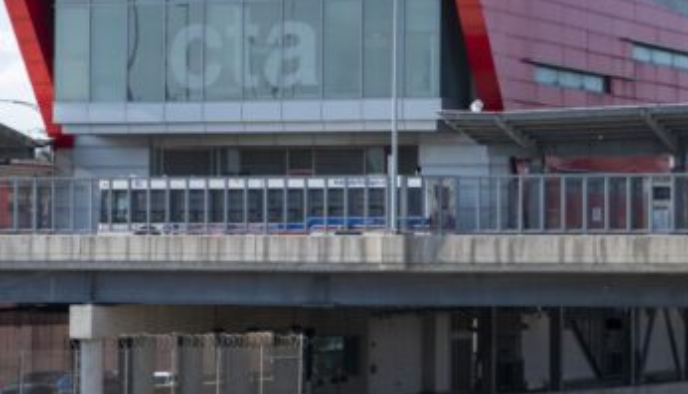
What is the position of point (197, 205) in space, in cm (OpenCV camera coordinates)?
(-432, 27, 6715)

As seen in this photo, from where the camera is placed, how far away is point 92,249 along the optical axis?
6066 centimetres

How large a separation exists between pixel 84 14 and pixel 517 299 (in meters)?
26.9

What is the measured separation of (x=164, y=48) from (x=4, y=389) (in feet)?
88.1

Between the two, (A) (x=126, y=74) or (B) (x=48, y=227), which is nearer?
(B) (x=48, y=227)

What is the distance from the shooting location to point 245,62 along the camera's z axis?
78019 millimetres

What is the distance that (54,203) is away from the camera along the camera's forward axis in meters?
64.2

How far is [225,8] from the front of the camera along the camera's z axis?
257 feet

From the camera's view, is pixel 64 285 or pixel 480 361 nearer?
pixel 64 285

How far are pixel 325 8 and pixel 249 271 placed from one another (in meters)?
19.1

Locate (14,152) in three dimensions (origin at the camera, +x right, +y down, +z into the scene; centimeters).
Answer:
(-1141, -155, 7854)

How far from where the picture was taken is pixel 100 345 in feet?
204

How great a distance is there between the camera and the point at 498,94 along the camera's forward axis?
76.9m

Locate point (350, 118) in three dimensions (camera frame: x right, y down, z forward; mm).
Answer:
(235, -2649, 76800)

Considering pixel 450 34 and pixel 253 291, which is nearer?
pixel 253 291

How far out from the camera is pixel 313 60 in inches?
3044

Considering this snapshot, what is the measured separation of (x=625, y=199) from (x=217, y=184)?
13.6 metres

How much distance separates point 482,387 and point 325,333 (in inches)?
304

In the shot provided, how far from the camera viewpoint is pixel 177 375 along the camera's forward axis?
2225 inches

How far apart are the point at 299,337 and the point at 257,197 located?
7076 millimetres

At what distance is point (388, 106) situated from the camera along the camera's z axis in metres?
76.1
